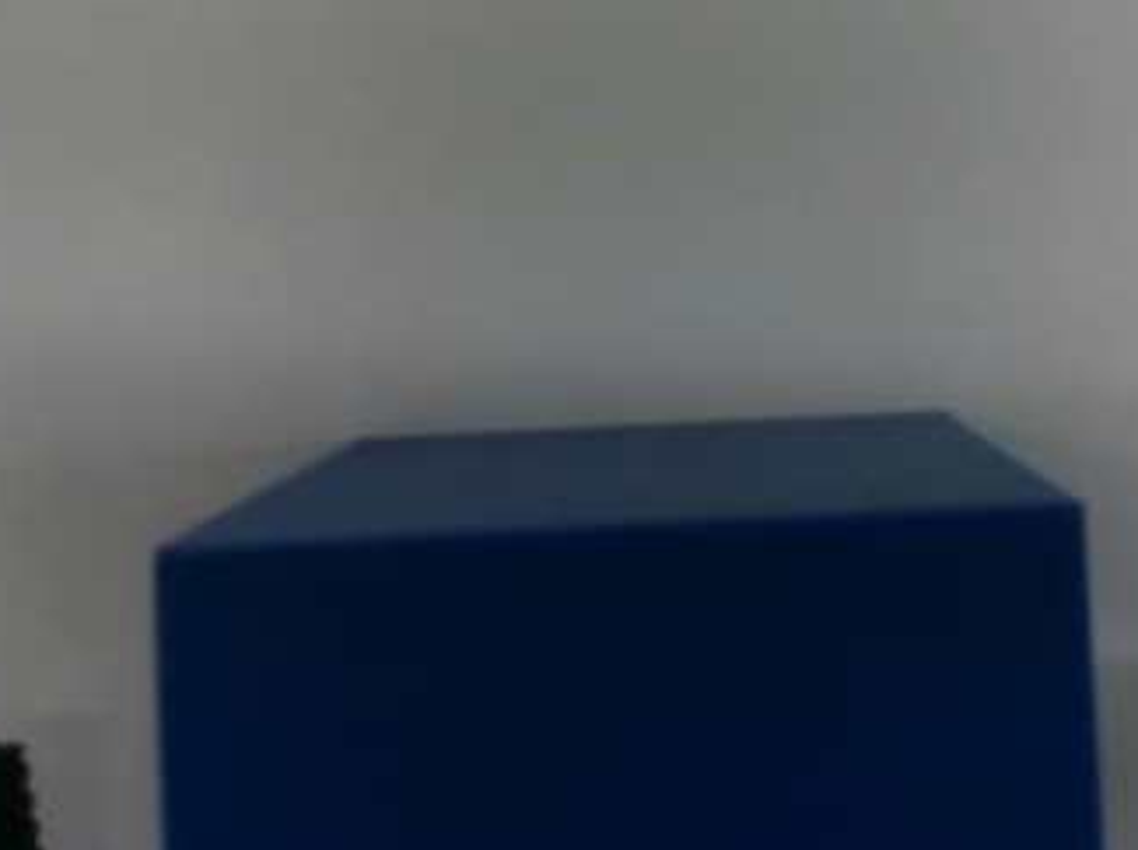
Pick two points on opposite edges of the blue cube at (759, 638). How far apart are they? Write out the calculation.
Actual size ≈ 6.3 cm
Edges: (159, 638), (1090, 638)
Size in the image = 1090 - 159 = 931 px
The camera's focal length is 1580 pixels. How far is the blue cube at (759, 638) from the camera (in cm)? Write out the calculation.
Distance from the camera = focal length * actual size / size in the image = 1580 * 6.3 / 931 = 10.7 cm
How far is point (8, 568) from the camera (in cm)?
14.2
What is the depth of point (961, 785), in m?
0.107
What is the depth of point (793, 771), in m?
0.106
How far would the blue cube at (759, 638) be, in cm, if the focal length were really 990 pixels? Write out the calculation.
Distance from the camera = focal length * actual size / size in the image = 990 * 6.3 / 931 = 6.7 cm
